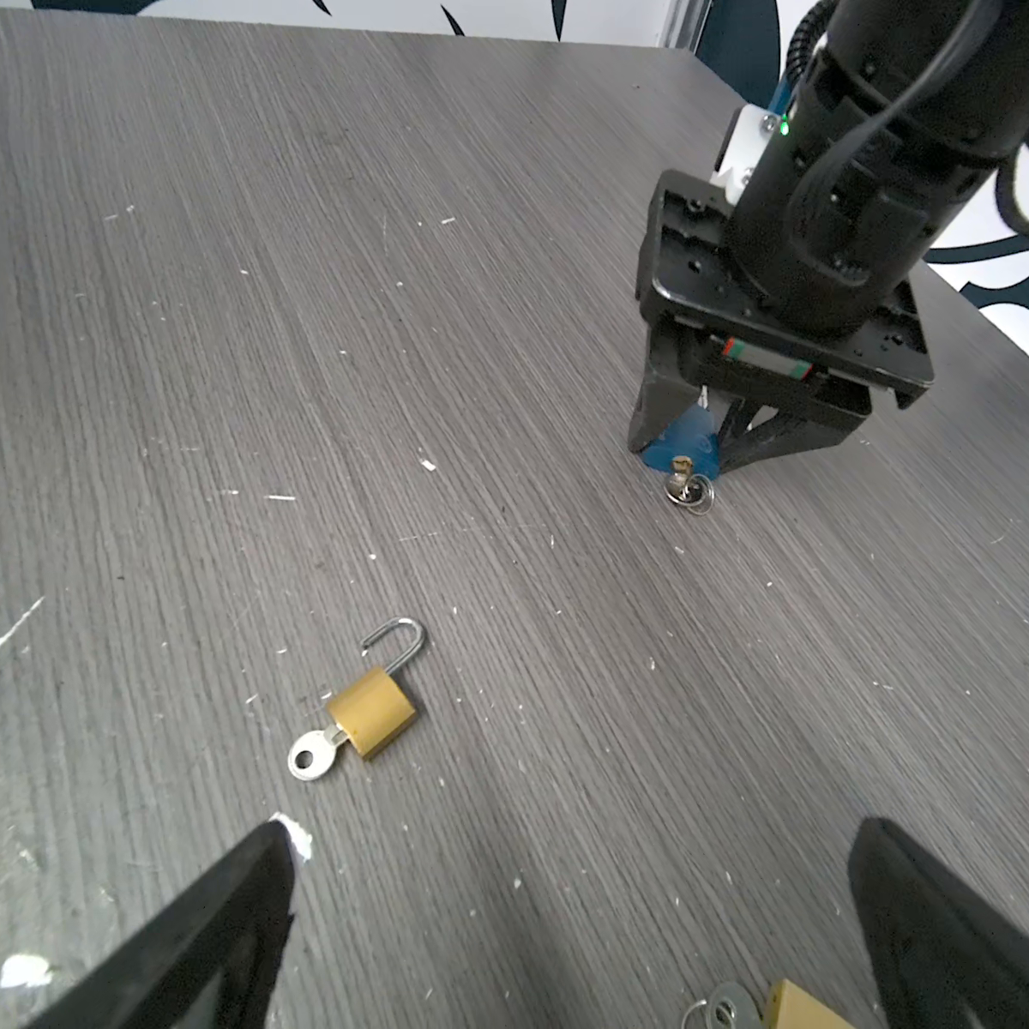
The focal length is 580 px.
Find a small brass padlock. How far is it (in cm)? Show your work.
Location: (371, 713)
Edge pixels: (344, 691), (402, 730)
Size in pixels = sqrt((402 - 344)^2 + (730 - 691)^2) = 70 px
Physical size: about 2.2 cm
Depth = focal length * physical size / size in pixels = 580 * 2.2 / 70 = 18.2 cm
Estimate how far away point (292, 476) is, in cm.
23.1
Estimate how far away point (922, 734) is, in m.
0.234
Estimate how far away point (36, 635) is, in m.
0.179
